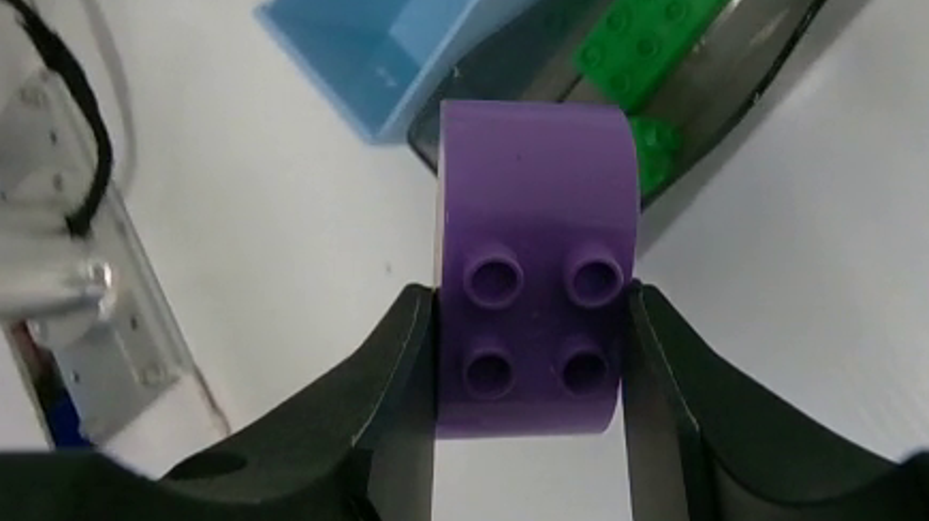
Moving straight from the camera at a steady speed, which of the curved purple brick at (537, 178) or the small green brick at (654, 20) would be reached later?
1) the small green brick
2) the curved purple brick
1)
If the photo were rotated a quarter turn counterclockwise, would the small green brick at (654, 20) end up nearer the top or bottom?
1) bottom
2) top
2)
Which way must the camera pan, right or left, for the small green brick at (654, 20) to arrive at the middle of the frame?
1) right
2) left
1)
